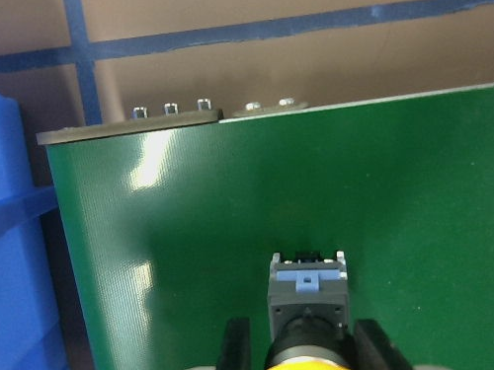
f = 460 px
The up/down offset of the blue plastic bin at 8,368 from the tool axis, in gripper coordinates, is 0.040 meters down.
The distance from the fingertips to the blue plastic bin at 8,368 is 0.156 meters.
